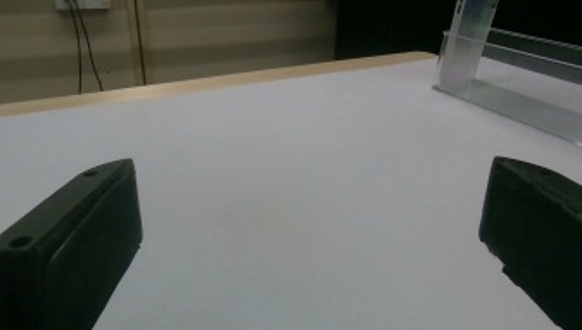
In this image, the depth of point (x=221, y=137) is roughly 13.3 in.
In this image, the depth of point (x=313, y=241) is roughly 9.3 in.
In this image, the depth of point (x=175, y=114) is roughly 14.5 in.
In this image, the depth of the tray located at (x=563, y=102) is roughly 14.9 in.
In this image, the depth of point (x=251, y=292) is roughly 7.8 in.
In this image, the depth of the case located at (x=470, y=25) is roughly 18.2 in.
